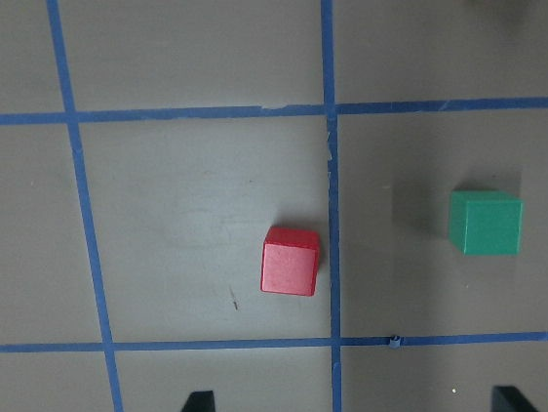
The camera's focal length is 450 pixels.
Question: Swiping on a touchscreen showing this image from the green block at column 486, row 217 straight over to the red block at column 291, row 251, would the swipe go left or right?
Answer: left

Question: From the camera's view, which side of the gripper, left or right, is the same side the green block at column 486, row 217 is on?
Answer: right

